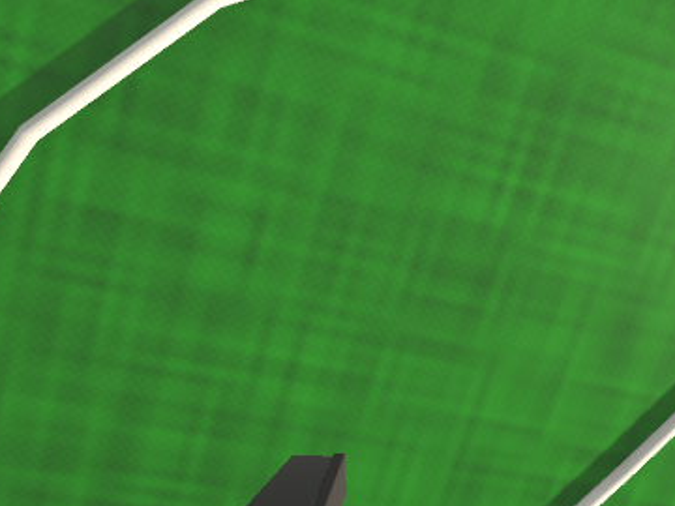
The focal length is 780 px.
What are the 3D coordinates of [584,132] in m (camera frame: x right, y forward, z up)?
(0.058, 0.177, 0.029)

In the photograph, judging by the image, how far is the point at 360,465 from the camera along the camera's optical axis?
0.675 feet

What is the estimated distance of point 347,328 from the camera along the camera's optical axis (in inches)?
7.60

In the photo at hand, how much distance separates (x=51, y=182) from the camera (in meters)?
0.181

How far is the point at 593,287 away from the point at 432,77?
0.220 feet

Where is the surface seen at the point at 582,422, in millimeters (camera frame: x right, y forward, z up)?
(65, 203, -46)

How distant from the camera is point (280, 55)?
172 millimetres

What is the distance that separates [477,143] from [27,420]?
121mm

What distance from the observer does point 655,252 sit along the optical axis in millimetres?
187

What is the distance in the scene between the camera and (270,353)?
0.640 ft

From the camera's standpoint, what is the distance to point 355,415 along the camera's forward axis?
201mm

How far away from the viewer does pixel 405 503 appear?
0.688ft

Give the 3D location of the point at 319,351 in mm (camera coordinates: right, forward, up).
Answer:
(-3, 195, -24)

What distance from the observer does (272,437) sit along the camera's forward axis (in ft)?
0.665
